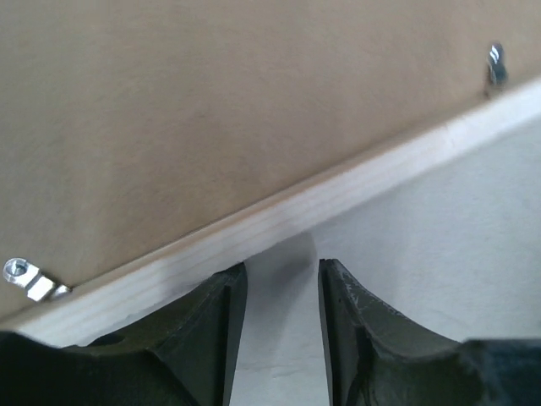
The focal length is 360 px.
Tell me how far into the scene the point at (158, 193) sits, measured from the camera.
Roughly 14 cm from the viewpoint.

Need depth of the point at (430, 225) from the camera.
The point at (430, 225) sits about 16 cm away.

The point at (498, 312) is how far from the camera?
About 19 cm.

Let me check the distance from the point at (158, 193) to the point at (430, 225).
They're about 12 cm apart.

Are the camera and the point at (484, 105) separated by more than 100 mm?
Yes

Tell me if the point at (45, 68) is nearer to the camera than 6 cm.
No

